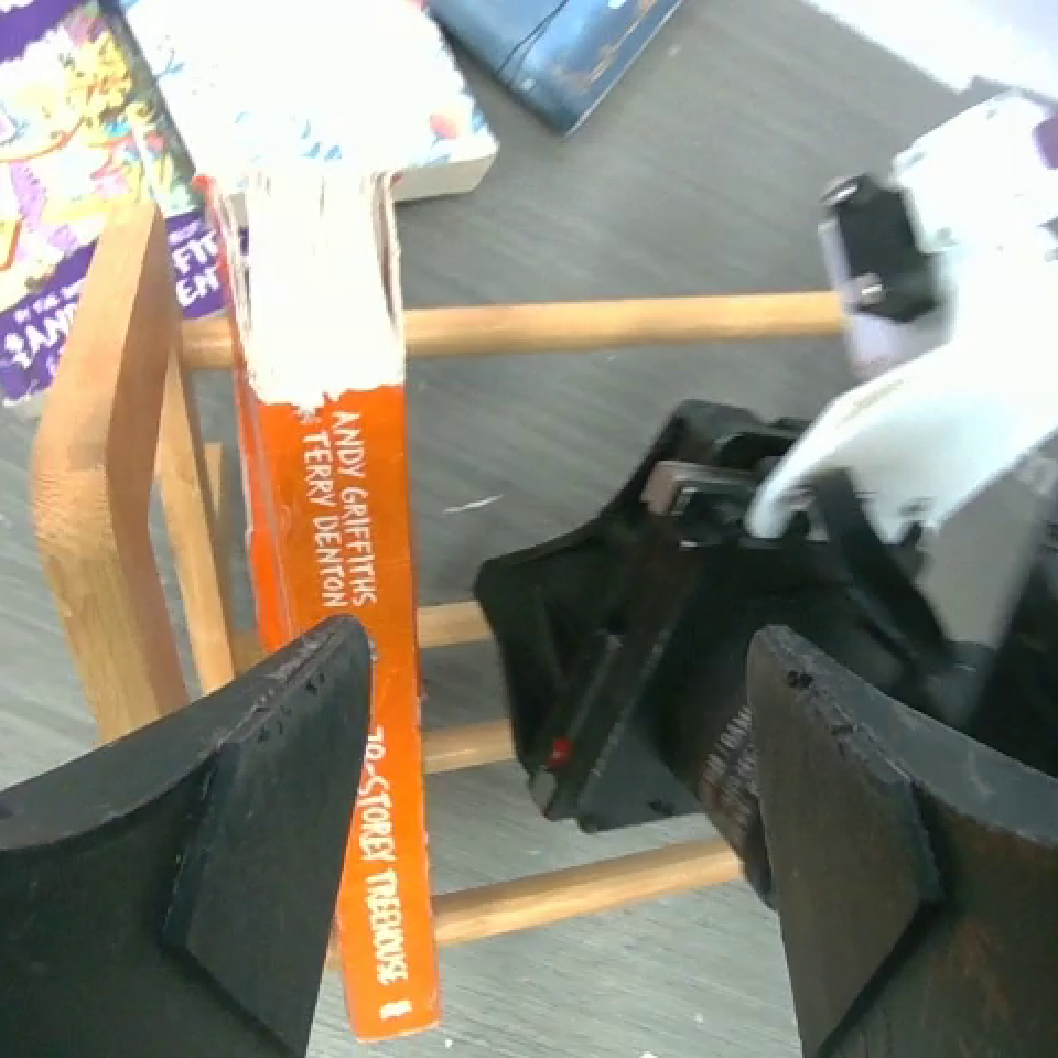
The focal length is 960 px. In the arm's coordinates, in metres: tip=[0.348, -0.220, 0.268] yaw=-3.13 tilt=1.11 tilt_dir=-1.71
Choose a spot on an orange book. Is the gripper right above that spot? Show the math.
Orange book: pixel (314, 281)
Going straight down, the gripper lands at: (383, 707)
Error right in the image ≈ -0.040 m
Error up in the image ≈ 0.056 m
Image right, in the arm's axes = (cos(yaw), sin(yaw)) = (cos(-3.13), sin(-3.13)) = (-1.000, -0.012)
Image up, in the arm's axes = (-sin(yaw), cos(yaw)) = (0.012, -1.000)
Move = error right × image right + error up × image up = -0.040 × (-1.000, -0.012) + 0.056 × (0.012, -1.000) = (0.041, -0.056) m
Target = tip + move = (0.348, -0.220) + (0.041, -0.056) = (0.389, -0.276) m
Length of the move = √(0.041² + (-0.056)²) = 0.069 m
Lined up (within 0.02 m)? 0.069 ≥ 0.02, so no
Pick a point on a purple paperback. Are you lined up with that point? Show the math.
Purple paperback: pixel (23, 133)
Going straight down, the gripper lands at: (383, 707)
Error right in the image ≈ -0.151 m
Error up in the image ≈ 0.215 m
Image right, in the arm's axes = (cos(yaw), sin(yaw)) = (cos(-3.13), sin(-3.13)) = (-1.000, -0.012)
Image up, in the arm's axes = (-sin(yaw), cos(yaw)) = (0.012, -1.000)
Move = error right × image right + error up × image up = -0.151 × (-1.000, -0.012) + 0.215 × (0.012, -1.000) = (0.154, -0.213) m
Target = tip + move = (0.348, -0.220) + (0.154, -0.213) = (0.502, -0.433) m
Length of the move = √(0.154² + (-0.213)²) = 0.263 m
Lined up (within 0.02 m)? 0.263 ≥ 0.02, so no
